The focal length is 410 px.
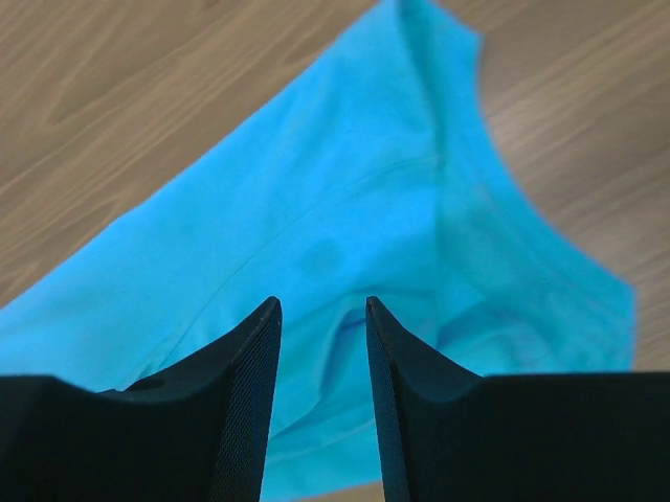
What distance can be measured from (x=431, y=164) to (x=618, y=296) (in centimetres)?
11.2

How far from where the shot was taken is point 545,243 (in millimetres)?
210

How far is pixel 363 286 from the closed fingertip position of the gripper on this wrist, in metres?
0.09

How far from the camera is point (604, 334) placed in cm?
20.2

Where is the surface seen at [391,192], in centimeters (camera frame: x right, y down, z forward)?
(2.9, -3.3, 22.3)

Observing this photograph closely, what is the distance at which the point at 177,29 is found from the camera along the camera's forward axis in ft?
0.82

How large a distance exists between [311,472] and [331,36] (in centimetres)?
25.7

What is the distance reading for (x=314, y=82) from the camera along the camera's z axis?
0.751 ft

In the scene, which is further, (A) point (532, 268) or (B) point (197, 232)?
(B) point (197, 232)

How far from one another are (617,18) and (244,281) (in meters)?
0.24

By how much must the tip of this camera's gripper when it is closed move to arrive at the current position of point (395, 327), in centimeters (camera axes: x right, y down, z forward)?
(2.2, 0.1, -3.6)

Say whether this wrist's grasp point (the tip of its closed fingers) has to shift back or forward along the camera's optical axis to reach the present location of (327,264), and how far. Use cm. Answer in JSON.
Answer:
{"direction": "forward", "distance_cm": 8.6}

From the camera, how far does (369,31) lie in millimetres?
219

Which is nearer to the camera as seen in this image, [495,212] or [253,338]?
[253,338]

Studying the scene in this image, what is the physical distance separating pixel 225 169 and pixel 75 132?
0.12m

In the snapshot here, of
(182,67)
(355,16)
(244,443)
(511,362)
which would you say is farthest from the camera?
(182,67)

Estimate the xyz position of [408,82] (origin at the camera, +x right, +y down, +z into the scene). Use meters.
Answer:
(0.038, -0.091, 0.217)

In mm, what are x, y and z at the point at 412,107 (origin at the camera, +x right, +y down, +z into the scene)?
(40, -77, 216)

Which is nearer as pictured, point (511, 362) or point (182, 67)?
point (511, 362)

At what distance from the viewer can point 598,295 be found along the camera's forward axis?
0.20 m

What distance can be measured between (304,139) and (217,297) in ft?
0.35

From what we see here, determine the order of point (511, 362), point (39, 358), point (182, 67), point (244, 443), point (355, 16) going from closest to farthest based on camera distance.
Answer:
point (244, 443) → point (511, 362) → point (355, 16) → point (182, 67) → point (39, 358)

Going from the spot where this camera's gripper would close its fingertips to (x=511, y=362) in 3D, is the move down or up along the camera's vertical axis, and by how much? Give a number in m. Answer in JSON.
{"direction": "down", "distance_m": 0.033}

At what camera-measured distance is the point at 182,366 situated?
87mm

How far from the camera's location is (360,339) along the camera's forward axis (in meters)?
0.23

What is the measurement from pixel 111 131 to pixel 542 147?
0.26 m

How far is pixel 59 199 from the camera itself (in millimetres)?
281
